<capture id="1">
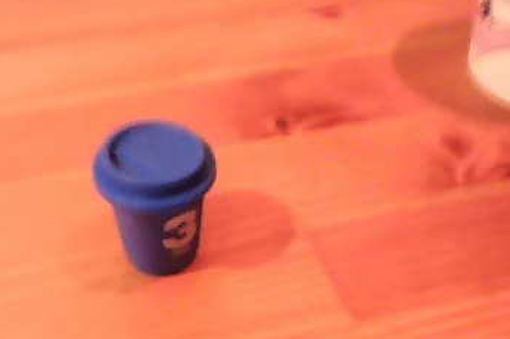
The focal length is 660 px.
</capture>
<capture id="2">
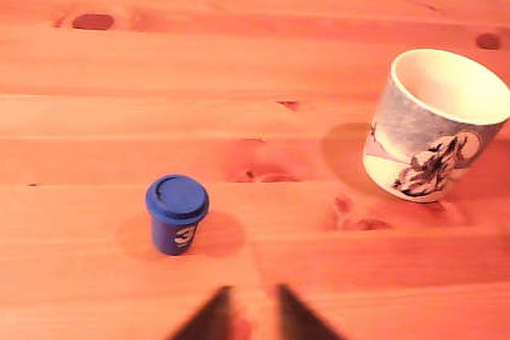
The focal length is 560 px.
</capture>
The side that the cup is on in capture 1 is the left.
